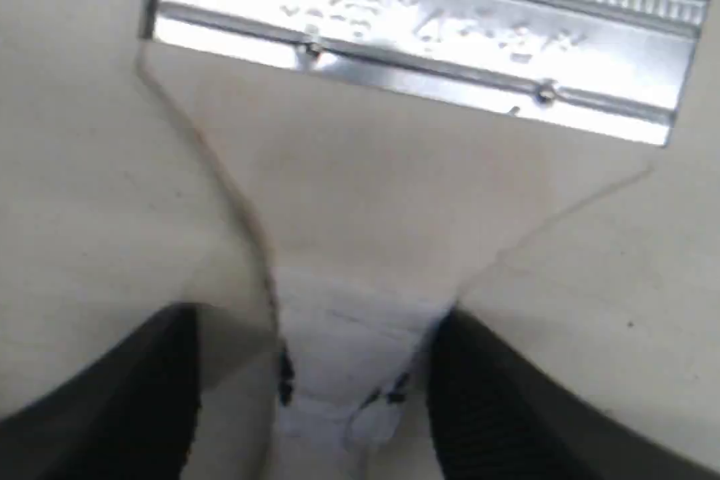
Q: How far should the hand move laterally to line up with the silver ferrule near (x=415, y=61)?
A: 0.7 in right, more or less.
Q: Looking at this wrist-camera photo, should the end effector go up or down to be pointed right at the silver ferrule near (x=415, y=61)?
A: In the picture, up.
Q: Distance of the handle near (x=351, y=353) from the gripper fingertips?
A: It measures 0.5 in.
